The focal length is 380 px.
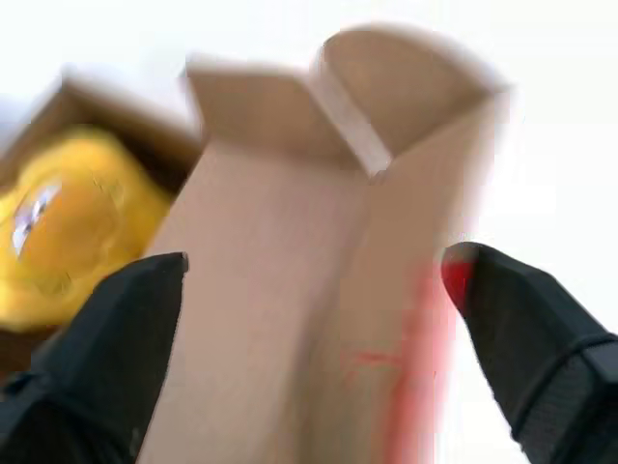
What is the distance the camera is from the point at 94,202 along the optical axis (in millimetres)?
193

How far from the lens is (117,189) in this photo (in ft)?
0.656

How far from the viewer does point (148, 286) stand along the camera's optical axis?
76mm

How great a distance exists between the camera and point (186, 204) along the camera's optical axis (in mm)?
189

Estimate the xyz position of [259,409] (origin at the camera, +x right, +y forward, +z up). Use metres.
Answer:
(-0.015, 0.130, -0.063)

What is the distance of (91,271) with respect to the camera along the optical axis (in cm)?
18.7

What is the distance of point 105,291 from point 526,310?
0.256ft

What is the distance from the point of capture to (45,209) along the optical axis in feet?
0.598

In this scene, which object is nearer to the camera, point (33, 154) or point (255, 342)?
point (255, 342)

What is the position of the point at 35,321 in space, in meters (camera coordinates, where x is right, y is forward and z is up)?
(-0.127, 0.178, -0.045)

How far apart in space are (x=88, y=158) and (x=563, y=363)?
218 millimetres

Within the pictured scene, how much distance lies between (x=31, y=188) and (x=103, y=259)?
49mm

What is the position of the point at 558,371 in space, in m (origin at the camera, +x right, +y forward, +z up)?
(0.043, 0.062, -0.024)

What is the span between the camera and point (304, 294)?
5.80 inches

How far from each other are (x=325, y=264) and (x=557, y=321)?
9.4 centimetres

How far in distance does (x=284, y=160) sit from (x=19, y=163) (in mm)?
142

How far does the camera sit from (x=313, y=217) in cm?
16.3

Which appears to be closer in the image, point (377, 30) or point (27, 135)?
point (377, 30)

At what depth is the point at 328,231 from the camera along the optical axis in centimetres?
15.7

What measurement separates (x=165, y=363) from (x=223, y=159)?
0.126 m

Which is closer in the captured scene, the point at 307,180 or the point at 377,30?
the point at 377,30
